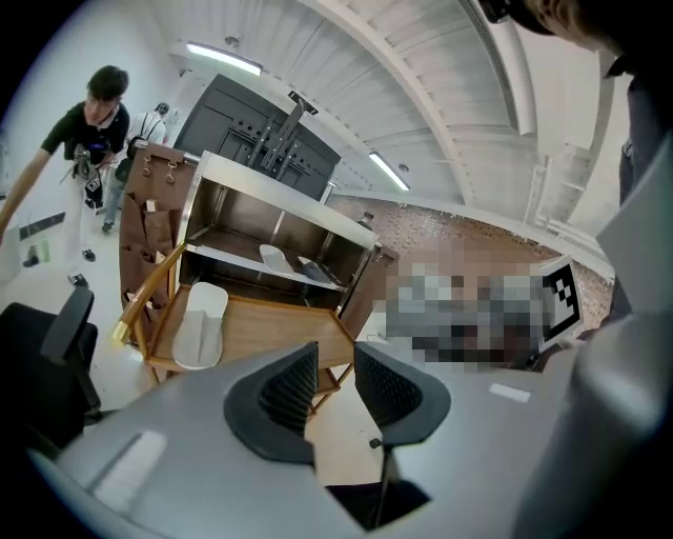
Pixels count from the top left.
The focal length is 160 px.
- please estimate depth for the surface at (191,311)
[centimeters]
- About 30.6 cm.
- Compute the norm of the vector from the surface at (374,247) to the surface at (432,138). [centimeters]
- About 257.7 cm.
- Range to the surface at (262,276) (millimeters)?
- About 993 mm.
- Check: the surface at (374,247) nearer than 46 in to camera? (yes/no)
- Yes.
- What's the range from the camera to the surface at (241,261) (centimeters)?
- About 54.1 cm.
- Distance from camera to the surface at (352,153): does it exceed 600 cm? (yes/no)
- No.
